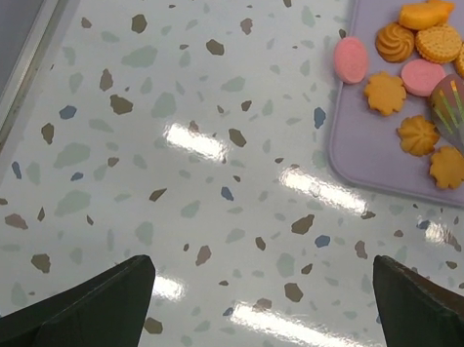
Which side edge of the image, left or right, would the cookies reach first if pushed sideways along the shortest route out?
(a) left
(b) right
b
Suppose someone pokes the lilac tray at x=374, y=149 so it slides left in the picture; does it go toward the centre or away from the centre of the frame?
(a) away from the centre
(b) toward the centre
b
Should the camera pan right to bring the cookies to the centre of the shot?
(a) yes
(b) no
a
